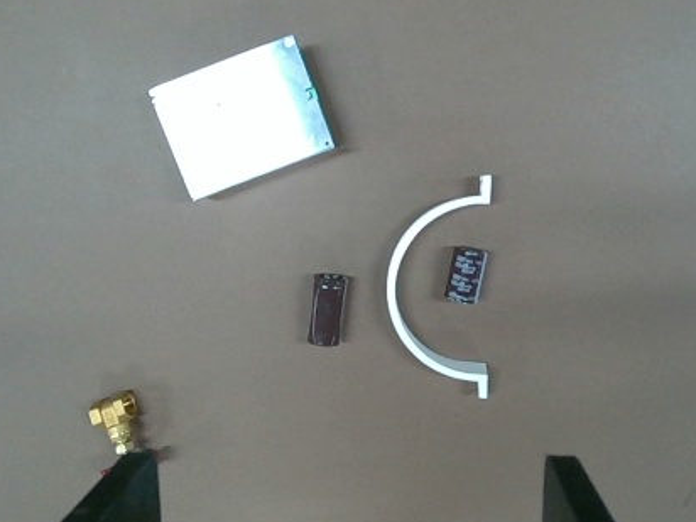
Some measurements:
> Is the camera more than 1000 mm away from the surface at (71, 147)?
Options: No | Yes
No
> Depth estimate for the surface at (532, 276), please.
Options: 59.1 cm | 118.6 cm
59.1 cm
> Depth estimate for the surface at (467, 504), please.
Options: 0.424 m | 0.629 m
0.629 m
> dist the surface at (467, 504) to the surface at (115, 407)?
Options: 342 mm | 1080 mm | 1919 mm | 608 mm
342 mm
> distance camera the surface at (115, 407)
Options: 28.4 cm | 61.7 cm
61.7 cm
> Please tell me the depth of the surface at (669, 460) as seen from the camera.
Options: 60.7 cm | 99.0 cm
60.7 cm
